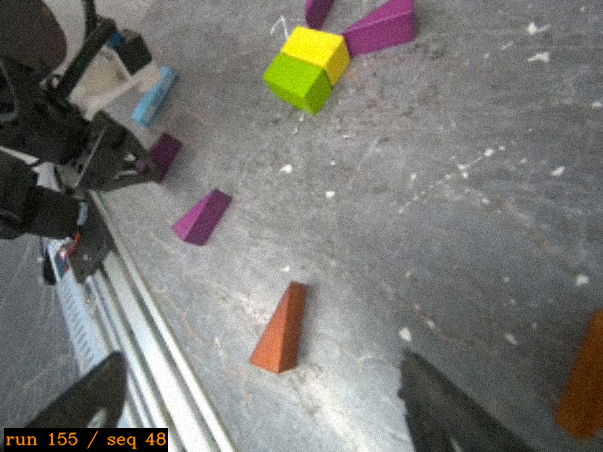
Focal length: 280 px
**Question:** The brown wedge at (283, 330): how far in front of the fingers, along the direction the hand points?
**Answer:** 7.6 cm.

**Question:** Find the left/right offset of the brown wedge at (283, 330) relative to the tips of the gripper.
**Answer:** Right 0.9 cm.

